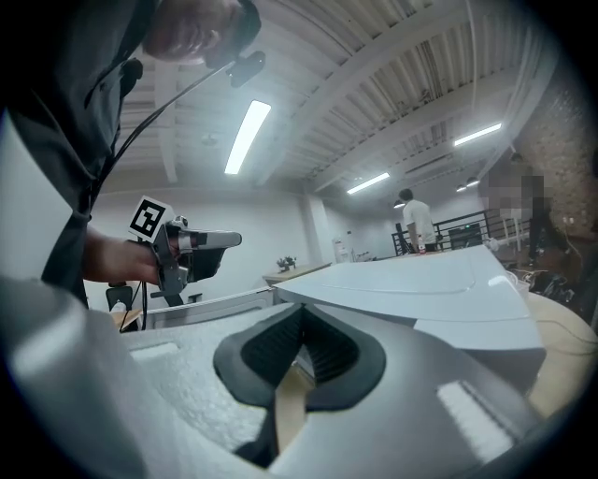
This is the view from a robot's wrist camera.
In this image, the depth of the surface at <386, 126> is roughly 197 centimeters.
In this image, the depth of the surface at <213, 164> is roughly 219 centimeters.
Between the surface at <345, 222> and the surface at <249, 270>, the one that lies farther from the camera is the surface at <345, 222>.
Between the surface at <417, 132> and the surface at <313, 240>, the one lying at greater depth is the surface at <313, 240>.
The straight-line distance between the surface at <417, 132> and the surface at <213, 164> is 362 centimeters.
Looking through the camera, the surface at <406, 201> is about 175 centimeters away.
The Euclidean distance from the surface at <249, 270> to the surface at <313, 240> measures 170 centimeters.
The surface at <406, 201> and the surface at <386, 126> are 149 centimeters apart.
